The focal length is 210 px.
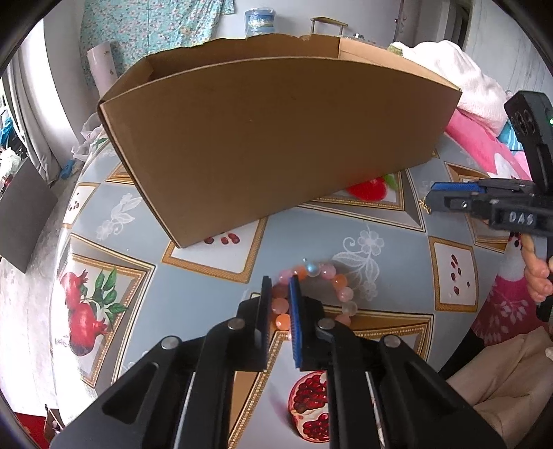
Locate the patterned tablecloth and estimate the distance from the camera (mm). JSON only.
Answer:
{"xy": [194, 297], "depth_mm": 119}

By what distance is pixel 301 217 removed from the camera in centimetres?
15.3

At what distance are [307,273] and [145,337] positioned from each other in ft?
0.366

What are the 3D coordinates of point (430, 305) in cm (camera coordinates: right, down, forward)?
(10.9, 5.1, 11.5)

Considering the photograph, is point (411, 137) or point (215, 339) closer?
point (215, 339)

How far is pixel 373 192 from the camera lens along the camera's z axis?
17.0cm

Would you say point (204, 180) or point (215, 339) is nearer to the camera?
point (215, 339)

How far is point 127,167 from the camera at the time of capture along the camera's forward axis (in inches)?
2.87

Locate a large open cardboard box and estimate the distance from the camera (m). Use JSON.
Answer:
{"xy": [277, 138], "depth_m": 0.097}

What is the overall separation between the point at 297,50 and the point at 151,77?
0.197 meters

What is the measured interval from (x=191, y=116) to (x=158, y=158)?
23 mm

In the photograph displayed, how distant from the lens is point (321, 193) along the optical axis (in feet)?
0.523

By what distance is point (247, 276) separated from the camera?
0.420 ft

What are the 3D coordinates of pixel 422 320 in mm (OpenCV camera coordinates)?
(99, 59, 109)

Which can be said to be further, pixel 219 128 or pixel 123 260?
pixel 123 260

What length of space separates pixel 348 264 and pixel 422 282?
61 millimetres

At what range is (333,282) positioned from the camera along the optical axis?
4.88 inches

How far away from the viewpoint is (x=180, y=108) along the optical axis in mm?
64

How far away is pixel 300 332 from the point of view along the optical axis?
0.243 ft
